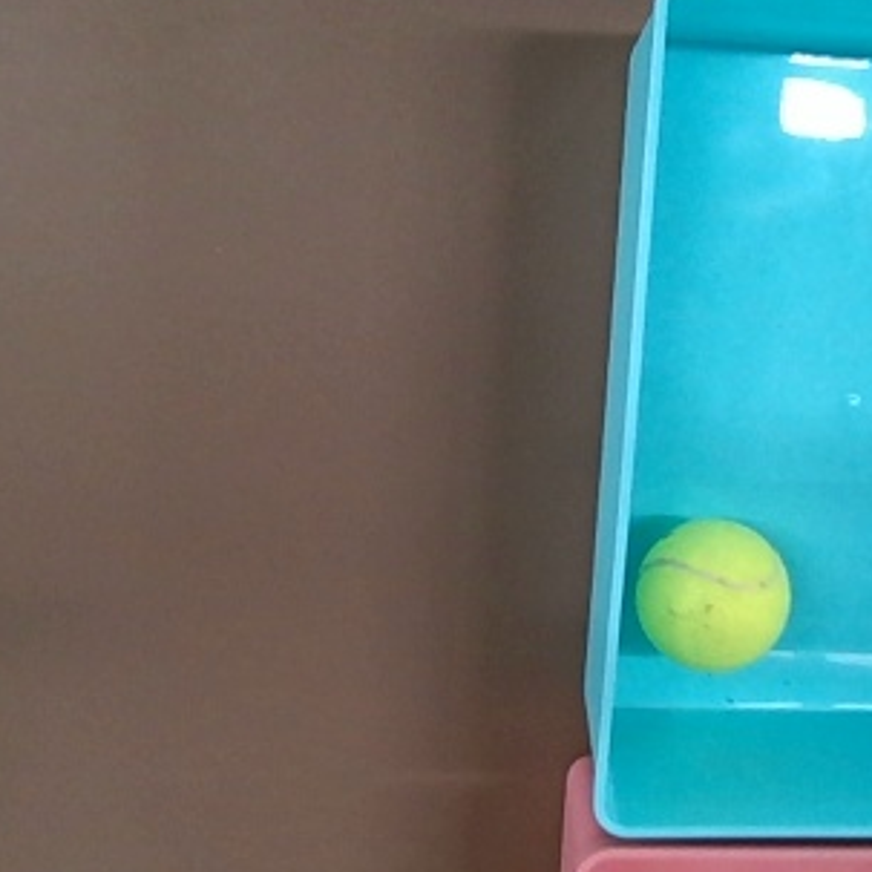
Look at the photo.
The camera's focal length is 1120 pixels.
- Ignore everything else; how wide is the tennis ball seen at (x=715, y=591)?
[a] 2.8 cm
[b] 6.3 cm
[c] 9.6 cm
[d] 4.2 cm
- [b]
